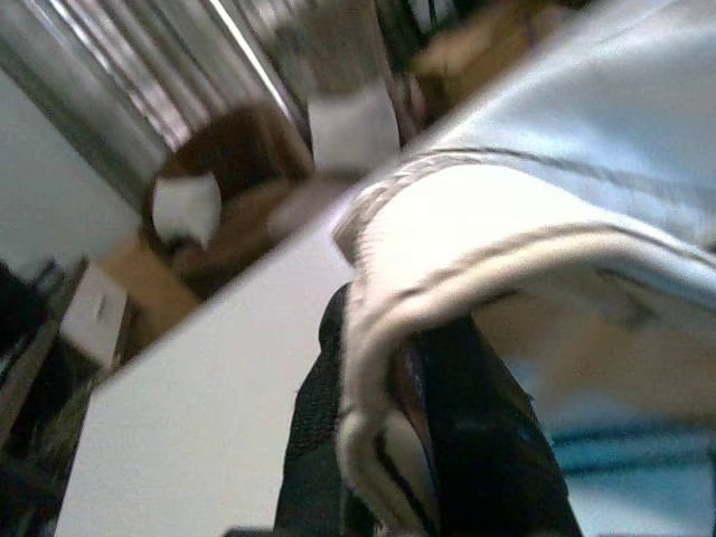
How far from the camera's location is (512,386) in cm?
7.1

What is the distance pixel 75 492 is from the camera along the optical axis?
1.447 feet
